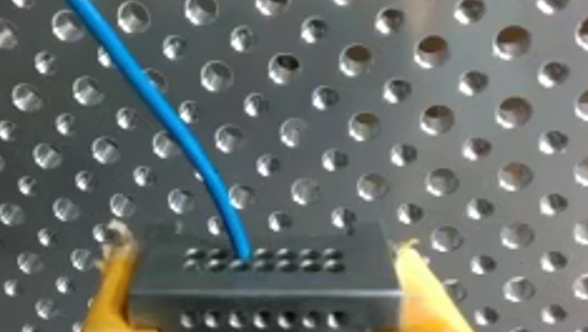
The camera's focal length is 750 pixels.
Give me the depth of the point at (380, 134). Tell me briefly.
Answer:
Depth: 8.6 inches.
Give me the depth of the point at (109, 204). Tell me briefly.
Answer:
Depth: 9.5 inches.
Give me the depth of the point at (566, 245). Tell me briefly.
Answer:
Depth: 9.0 inches.
Give me the depth of the point at (433, 132). Tell me briefly.
Answer:
Depth: 8.6 inches.
Give me the depth of the point at (71, 89). Tell me briefly.
Answer:
Depth: 8.8 inches.
